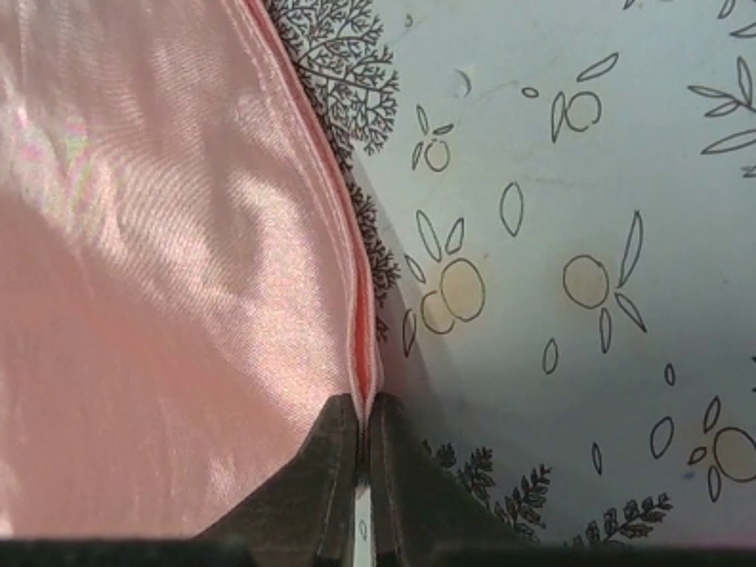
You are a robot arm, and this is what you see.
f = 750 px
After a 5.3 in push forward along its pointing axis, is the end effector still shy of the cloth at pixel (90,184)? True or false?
False

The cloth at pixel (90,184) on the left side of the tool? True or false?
True

